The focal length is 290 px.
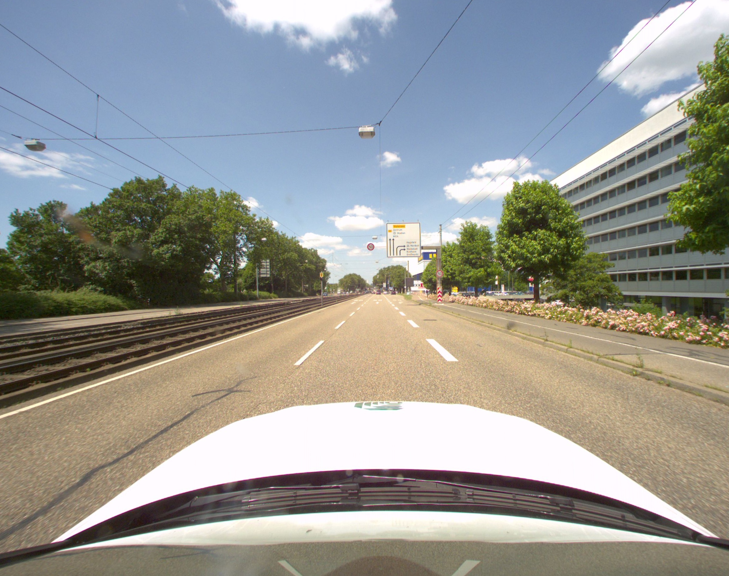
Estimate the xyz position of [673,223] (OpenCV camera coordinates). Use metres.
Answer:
(8.23, -1.70, 7.55)

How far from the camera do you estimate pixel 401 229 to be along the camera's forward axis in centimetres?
2971

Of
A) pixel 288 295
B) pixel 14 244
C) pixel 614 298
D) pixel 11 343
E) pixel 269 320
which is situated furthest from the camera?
pixel 288 295

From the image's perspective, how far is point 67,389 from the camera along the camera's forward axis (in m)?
4.89

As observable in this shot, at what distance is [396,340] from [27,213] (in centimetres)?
3511

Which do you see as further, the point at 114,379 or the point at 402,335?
the point at 402,335

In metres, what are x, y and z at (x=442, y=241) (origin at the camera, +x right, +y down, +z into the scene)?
(12.17, -7.05, 45.53)

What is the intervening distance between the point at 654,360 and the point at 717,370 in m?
0.89

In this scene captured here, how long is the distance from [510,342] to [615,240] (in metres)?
52.9

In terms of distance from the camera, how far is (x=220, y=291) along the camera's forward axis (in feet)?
149

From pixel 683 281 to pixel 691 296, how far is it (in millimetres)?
2025

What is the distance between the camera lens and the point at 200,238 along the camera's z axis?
34.4m

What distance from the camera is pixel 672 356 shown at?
229 inches

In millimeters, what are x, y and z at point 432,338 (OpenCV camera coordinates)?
(2252, 1614, 9546)

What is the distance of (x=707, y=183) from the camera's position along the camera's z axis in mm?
6215

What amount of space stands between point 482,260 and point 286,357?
2422cm

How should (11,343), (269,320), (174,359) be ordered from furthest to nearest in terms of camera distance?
(269,320) > (11,343) > (174,359)

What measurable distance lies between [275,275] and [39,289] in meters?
45.7

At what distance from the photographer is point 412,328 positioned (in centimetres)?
1215

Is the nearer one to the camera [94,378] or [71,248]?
[94,378]

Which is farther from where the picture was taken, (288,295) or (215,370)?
(288,295)

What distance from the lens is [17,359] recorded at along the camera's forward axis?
25.9 ft

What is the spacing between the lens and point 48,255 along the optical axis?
1053 inches
